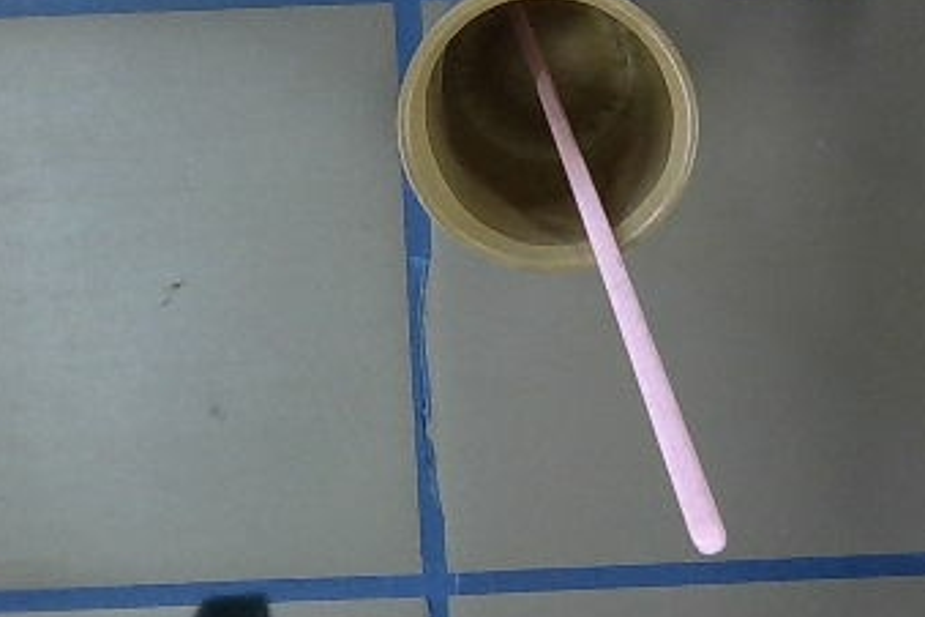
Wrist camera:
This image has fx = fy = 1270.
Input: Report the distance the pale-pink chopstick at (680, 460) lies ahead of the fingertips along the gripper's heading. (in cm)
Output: 10.9 centimeters
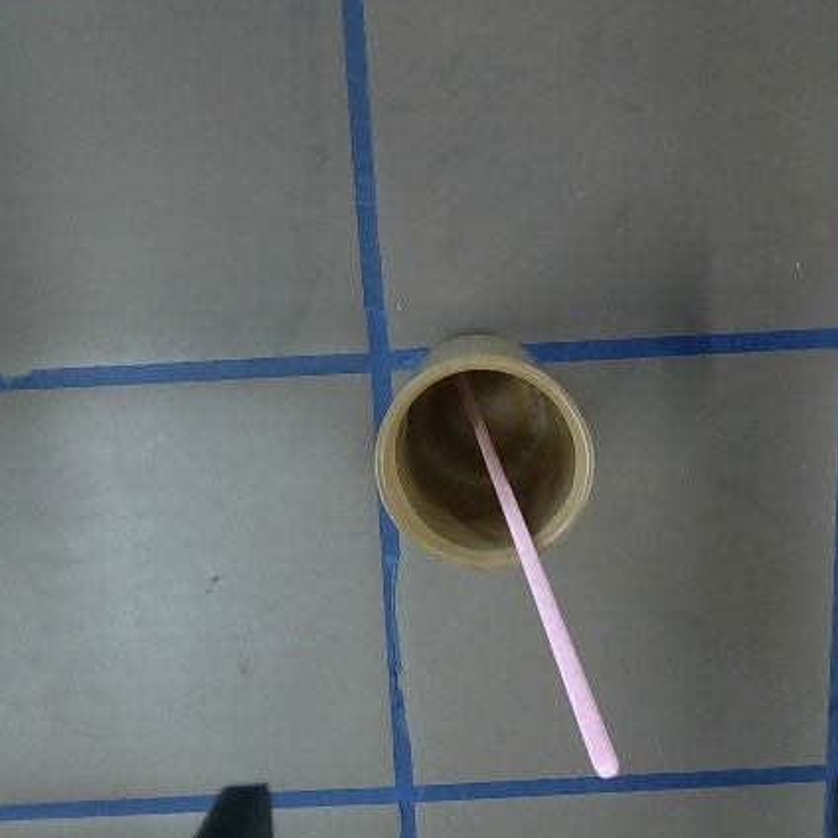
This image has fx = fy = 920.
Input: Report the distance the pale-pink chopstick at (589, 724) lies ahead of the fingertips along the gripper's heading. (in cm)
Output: 10.4 centimeters
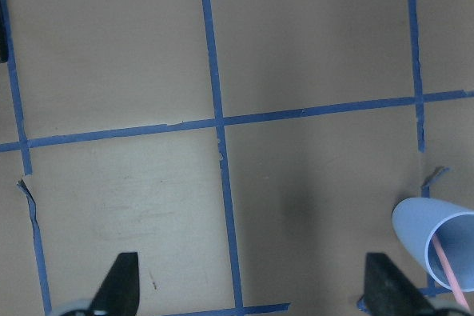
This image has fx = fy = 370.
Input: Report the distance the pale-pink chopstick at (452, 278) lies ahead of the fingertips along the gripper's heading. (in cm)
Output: 18.8 centimeters
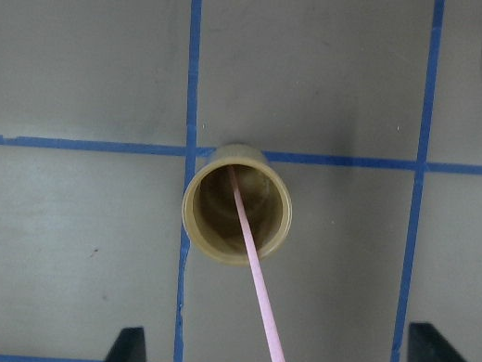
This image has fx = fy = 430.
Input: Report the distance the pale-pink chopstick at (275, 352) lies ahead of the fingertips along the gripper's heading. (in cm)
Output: 7.1 centimeters
